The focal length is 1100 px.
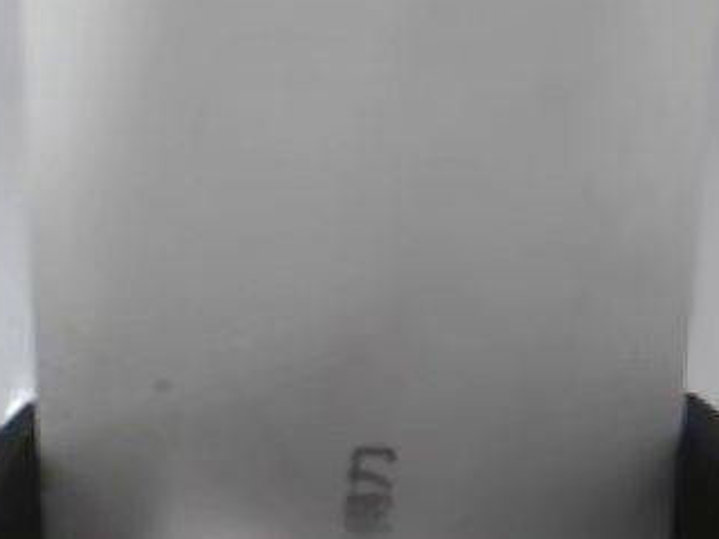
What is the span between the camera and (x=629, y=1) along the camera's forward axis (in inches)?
3.96

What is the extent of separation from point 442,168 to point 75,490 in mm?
47

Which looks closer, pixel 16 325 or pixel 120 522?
pixel 120 522

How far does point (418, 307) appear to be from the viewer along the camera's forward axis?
4.15 inches

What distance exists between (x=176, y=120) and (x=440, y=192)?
0.083ft

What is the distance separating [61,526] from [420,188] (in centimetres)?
4.6

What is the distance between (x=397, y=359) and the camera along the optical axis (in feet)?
0.349

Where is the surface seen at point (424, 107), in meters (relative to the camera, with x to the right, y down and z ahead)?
(0.006, -0.015, 0.102)

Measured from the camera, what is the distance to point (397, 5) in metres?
0.100

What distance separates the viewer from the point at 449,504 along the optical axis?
0.110 m

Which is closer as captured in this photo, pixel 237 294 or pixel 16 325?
pixel 237 294

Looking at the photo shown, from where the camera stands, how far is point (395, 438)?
4.25 inches

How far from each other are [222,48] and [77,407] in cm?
3.7

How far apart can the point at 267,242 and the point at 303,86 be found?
1.5cm

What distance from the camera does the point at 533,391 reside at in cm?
10.7

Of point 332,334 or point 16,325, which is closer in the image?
point 332,334

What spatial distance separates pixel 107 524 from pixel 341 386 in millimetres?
27

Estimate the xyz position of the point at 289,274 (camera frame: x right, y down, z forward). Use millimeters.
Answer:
(-7, 0, 104)

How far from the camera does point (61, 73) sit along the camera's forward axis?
101mm

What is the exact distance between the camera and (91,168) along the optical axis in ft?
0.334

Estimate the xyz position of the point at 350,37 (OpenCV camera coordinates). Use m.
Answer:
(-0.001, -0.021, 0.101)
